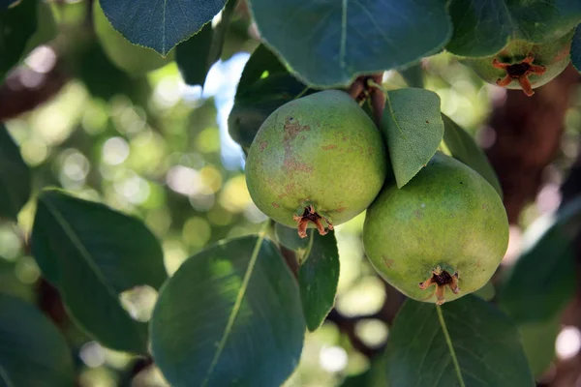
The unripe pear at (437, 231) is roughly 4.5 centimetres across.
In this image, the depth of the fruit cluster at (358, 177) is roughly 32.1 centimetres.
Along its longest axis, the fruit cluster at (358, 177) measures 8.5 centimetres.
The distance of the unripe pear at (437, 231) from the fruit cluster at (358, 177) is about 3.0 centimetres.
